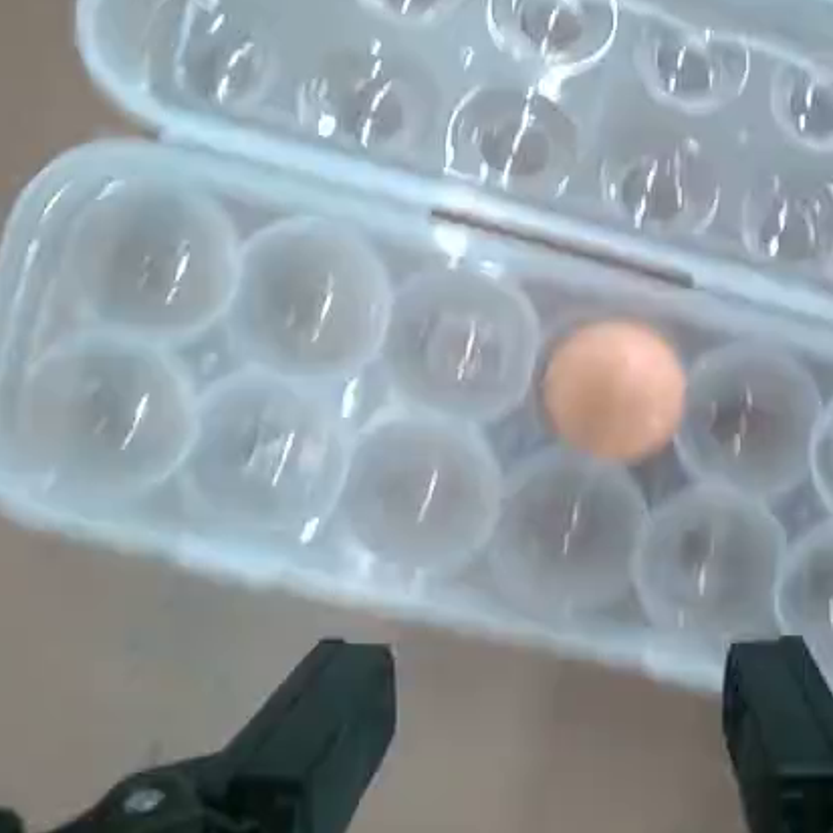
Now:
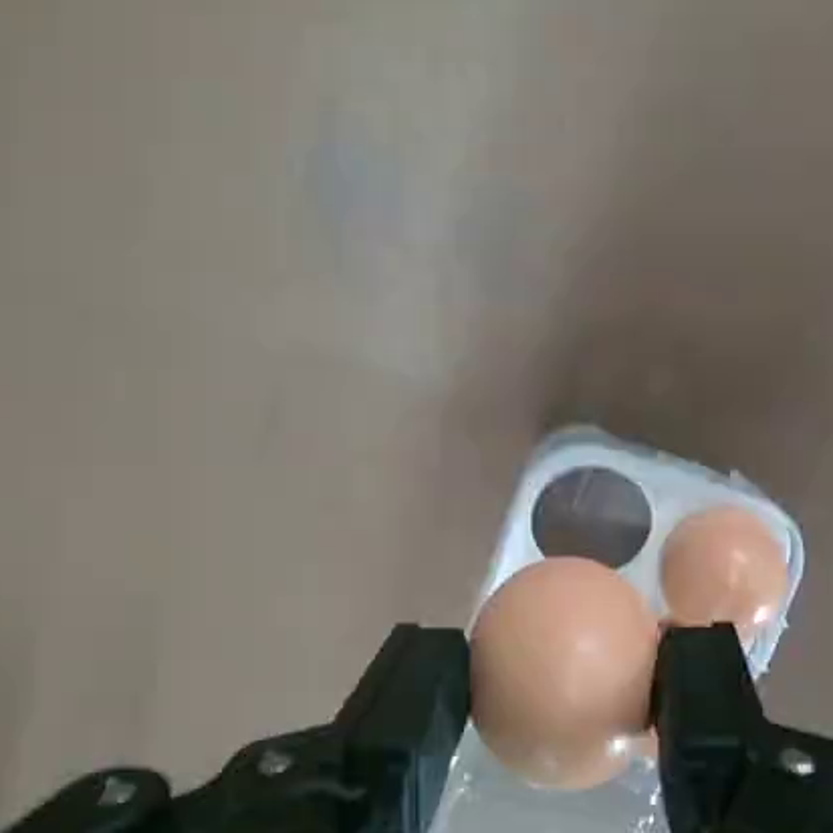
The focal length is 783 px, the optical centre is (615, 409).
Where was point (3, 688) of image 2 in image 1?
out of view
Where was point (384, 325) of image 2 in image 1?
out of view
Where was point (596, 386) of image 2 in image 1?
out of view
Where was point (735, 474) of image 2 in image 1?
out of view
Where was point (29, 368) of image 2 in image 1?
out of view
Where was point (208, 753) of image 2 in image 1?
out of view
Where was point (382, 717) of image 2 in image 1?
on the gripper
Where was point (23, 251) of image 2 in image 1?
out of view
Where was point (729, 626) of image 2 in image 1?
on the gripper
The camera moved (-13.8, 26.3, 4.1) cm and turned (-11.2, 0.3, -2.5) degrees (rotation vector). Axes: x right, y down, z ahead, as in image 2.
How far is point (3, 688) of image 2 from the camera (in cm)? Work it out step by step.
Same point in image 1: out of view, so can't triangulate
Depth ≈ 28.7 cm
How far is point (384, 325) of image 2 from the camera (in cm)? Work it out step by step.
Same point in image 1: out of view, so can't triangulate
Depth ≈ 26.9 cm
